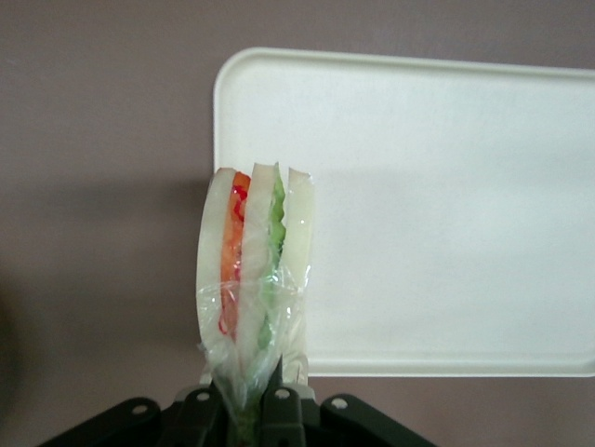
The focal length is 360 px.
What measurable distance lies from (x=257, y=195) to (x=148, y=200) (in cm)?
17.3

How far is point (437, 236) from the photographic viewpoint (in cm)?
31.2

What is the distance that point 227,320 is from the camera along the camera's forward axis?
13.1 cm

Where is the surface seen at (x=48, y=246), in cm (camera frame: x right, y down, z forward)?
(-20.8, 1.5, 29.7)

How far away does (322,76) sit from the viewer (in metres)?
0.276

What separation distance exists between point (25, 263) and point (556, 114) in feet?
1.495

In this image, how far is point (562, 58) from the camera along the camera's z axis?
284 mm

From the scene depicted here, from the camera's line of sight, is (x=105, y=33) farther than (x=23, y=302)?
No

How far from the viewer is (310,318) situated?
1.059ft

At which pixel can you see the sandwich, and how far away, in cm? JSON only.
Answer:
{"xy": [253, 279], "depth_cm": 13.8}

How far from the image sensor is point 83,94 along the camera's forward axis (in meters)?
0.270

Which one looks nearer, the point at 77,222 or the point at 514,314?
the point at 77,222

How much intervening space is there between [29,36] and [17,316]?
0.738 ft

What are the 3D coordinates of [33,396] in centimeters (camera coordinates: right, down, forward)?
(-24.3, 15.4, 32.8)

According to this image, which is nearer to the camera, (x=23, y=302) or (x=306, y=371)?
(x=306, y=371)

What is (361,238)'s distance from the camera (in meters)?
0.308

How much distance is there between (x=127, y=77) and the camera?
0.269 metres

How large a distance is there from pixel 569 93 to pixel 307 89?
0.213 meters
